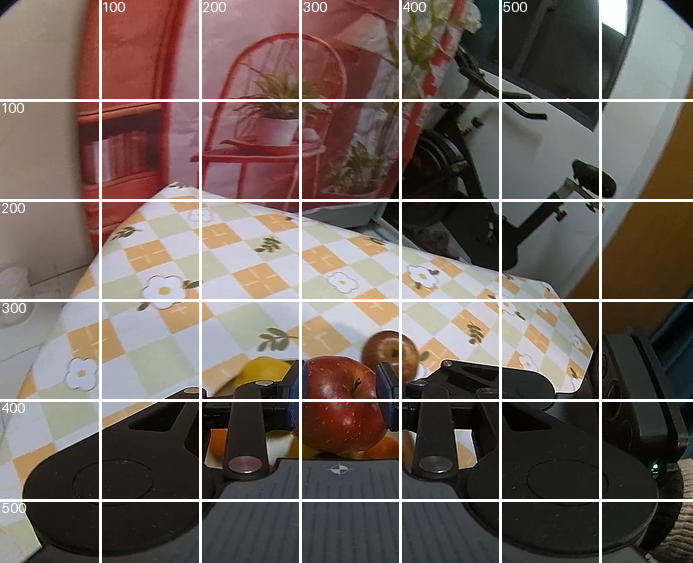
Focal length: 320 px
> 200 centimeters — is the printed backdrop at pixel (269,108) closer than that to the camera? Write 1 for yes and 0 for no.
1
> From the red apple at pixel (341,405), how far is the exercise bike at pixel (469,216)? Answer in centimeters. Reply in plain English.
About 138.2 centimeters, straight-line.
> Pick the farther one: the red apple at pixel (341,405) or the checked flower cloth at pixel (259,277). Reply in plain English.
The more distant is the checked flower cloth.
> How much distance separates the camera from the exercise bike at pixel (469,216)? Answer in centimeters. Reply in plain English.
Maybe 134.3 centimeters.
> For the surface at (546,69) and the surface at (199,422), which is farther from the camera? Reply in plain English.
The surface at (546,69) is further.
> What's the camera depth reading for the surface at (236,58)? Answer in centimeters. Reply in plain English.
The camera is 57.1 centimeters from the surface at (236,58).
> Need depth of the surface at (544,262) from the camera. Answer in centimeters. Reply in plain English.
The camera is 136.8 centimeters from the surface at (544,262).
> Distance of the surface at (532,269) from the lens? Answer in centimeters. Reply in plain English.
142.5 centimeters, roughly.
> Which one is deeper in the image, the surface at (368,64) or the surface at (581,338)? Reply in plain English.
The surface at (368,64) is the more distant one.
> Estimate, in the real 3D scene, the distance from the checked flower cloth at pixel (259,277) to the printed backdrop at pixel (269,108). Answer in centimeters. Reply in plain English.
Approximately 57.8 centimeters.
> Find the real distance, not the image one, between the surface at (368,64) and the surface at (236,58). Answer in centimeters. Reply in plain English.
Around 45.1 centimeters.
